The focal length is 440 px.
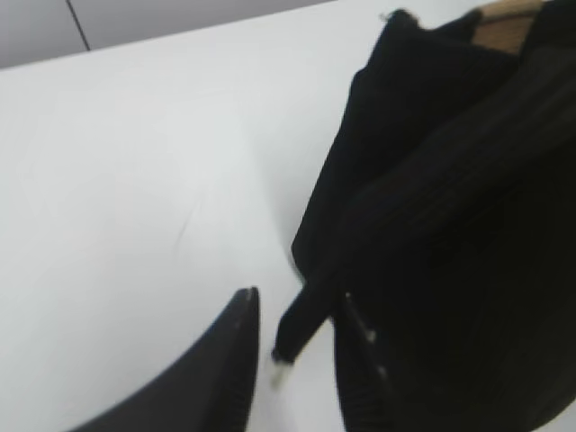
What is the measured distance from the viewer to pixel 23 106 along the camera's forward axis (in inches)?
15.78

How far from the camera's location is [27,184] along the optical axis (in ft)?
1.13

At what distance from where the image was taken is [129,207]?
33.1cm

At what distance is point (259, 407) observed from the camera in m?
0.25

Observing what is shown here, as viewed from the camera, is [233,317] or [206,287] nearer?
[233,317]

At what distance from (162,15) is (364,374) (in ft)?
1.78

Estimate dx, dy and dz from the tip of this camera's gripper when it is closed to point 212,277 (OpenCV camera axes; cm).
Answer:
(-5.4, 1.7, 17.6)

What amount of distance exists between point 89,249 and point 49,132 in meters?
0.13

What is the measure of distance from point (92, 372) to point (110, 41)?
1.333 feet

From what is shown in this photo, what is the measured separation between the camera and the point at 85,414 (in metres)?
0.25

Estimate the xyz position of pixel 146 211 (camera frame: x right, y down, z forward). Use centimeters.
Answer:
(-10.7, 0.6, 32.9)

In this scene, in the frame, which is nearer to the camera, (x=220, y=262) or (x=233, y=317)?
(x=233, y=317)

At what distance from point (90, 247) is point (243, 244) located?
10.6 cm

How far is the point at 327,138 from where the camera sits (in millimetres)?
372

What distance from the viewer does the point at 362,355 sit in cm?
8.6

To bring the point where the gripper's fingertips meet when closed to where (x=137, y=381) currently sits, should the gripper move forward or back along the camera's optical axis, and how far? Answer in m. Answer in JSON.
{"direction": "forward", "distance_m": 0.136}

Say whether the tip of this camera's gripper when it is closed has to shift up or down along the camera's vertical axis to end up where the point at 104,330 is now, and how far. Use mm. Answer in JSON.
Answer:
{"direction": "down", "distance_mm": 46}

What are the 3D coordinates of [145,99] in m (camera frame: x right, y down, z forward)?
(-0.134, -0.096, 0.408)

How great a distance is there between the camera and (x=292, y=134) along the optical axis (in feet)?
1.24

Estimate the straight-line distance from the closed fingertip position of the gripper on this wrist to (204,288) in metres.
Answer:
0.18

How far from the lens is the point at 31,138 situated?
1.235ft

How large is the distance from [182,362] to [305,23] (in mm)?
459

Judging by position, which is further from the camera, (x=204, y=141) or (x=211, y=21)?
(x=211, y=21)

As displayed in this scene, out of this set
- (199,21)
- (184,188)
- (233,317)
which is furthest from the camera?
(199,21)

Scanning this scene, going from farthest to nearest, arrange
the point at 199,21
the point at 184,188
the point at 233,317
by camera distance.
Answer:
the point at 199,21, the point at 184,188, the point at 233,317

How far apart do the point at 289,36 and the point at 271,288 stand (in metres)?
0.29

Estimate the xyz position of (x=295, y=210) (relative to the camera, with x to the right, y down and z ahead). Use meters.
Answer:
(0.004, 0.005, 0.329)
